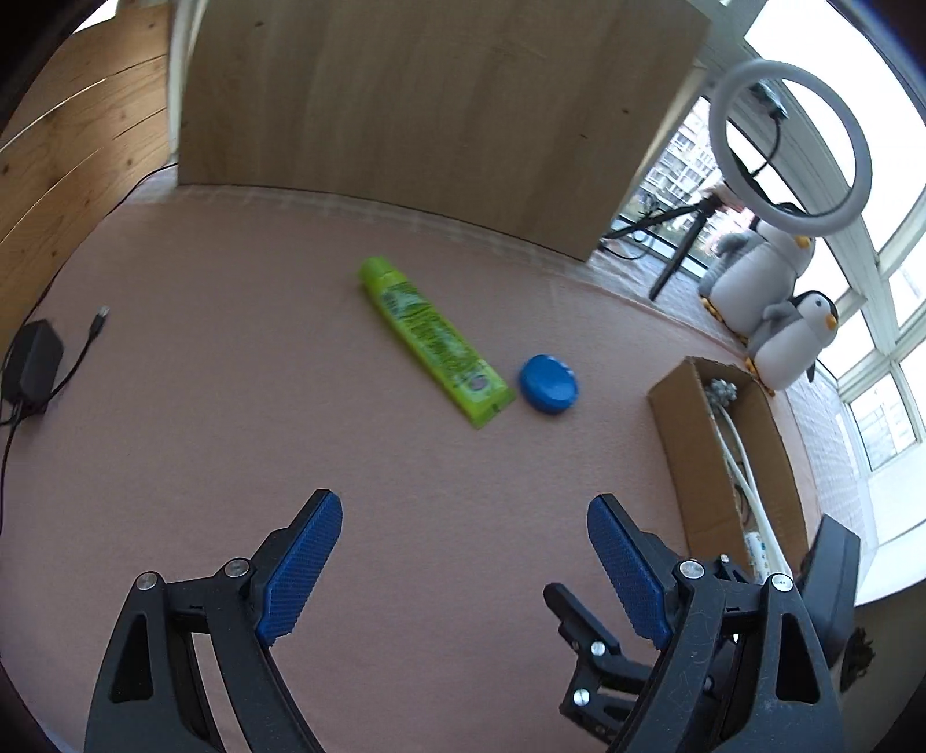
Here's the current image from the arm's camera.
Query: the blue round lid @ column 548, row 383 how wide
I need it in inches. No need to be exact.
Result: approximately 2 inches
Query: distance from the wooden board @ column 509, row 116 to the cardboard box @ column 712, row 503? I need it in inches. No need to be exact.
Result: approximately 16 inches
